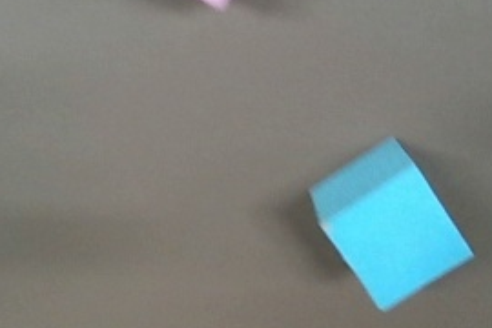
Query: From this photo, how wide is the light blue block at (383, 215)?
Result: 0.056m
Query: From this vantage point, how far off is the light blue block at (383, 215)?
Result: 0.365m
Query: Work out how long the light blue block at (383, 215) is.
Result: 0.081m
